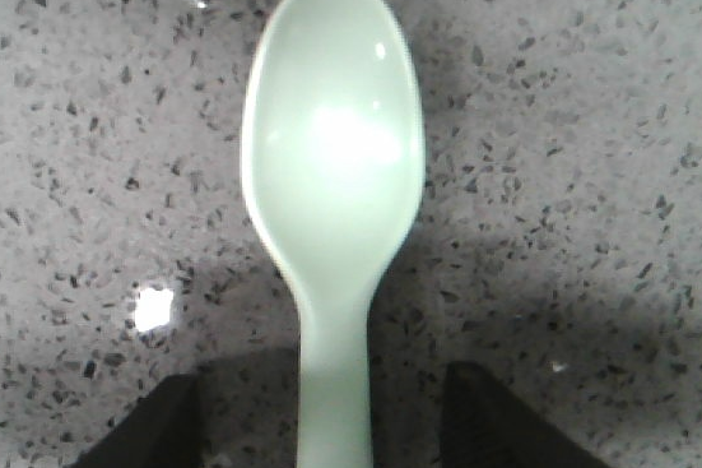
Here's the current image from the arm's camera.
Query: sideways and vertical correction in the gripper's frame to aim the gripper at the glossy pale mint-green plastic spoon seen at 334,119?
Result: 0.3 cm right / 5.2 cm up
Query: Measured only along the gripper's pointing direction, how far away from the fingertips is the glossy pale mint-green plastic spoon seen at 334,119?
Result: about 1.8 cm
